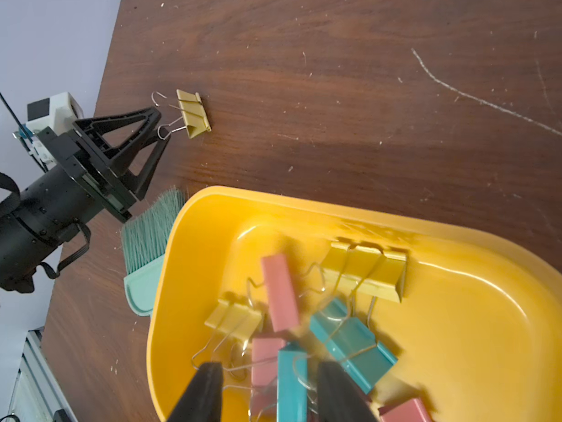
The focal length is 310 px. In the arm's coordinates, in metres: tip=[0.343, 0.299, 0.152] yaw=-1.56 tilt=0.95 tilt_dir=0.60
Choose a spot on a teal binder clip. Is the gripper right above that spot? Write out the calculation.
Teal binder clip: pixel (343, 333)
Spot straight below the gripper: (380, 341)
Gap right in the picture: about -0.021 m
Gap up in the picture: about 0.003 m
Picture right, in the arm's axes = (cos(yaw), sin(yaw)) = (cos(-1.56), sin(-1.56)) = (0.011, -1.000)
Picture up, in the arm's axes = (-sin(yaw), cos(yaw)) = (1.000, 0.011)
Move = gap right * picture right + gap up * picture up = -0.021 * (0.011, -1.000) + 0.003 * (1.000, 0.011) = (0.003, 0.021) m
New position = tip + move = (0.343, 0.299) + (0.003, 0.021) = (0.346, 0.320) m
Length of the move = sqrt(0.003^2 + 0.021^2) = 0.021 m
Lined up (within 0.02 m)? 0.021 >= 0.02, so no
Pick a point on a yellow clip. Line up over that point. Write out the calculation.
Yellow clip: pixel (367, 268)
Spot straight below the gripper: (380, 341)
Gap right in the picture: about -0.002 m
Gap up in the picture: about 0.041 m
Picture right, in the arm's axes = (cos(yaw), sin(yaw)) = (cos(-1.56), sin(-1.56)) = (0.011, -1.000)
Picture up, in the arm's axes = (-sin(yaw), cos(yaw)) = (1.000, 0.011)
Move = gap right * picture right + gap up * picture up = -0.002 * (0.011, -1.000) + 0.041 * (1.000, 0.011) = (0.041, 0.002) m
New position = tip + move = (0.343, 0.299) + (0.041, 0.002) = (0.384, 0.301) m
Length of the move = sqrt(0.041^2 + 0.002^2) = 0.041 m
Lined up before moving (within 0.02 m)? 0.041 >= 0.02, so no
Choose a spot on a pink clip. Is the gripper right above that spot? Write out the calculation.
Pink clip: pixel (276, 273)
Spot straight below the gripper: (380, 341)
Gap right in the picture: about -0.070 m
Gap up in the picture: about 0.042 m
Picture right, in the arm's axes = (cos(yaw), sin(yaw)) = (cos(-1.56), sin(-1.56)) = (0.011, -1.000)
Picture up, in the arm's axes = (-sin(yaw), cos(yaw)) = (1.000, 0.011)
Move = gap right * picture right + gap up * picture up = -0.070 * (0.011, -1.000) + 0.042 * (1.000, 0.011) = (0.041, 0.070) m
New position = tip + move = (0.343, 0.299) + (0.041, 0.070) = (0.384, 0.369) m
Length of the move = sqrt(0.041^2 + 0.070^2) = 0.081 m
Lined up (within 0.02 m)? 0.081 >= 0.02, so no
